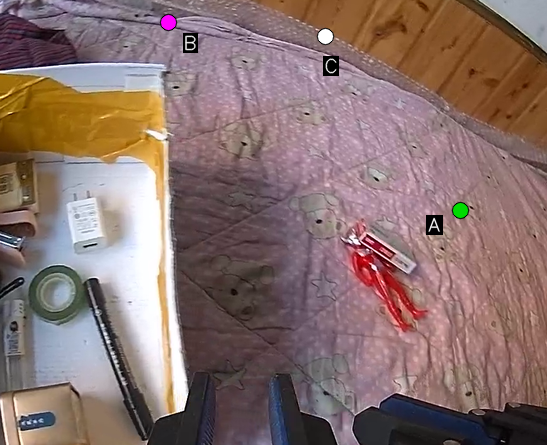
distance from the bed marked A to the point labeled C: 346 millimeters
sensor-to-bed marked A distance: 530 millimeters
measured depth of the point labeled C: 590 millimeters
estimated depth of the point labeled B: 557 millimeters
